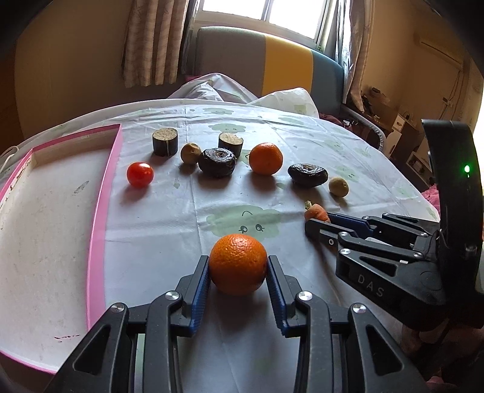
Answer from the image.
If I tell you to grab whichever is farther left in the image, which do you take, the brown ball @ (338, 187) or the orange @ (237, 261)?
the orange
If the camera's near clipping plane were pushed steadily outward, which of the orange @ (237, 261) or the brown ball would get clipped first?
the orange
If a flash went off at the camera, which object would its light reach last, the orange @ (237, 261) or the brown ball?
the brown ball
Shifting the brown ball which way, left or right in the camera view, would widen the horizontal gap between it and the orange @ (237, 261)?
right
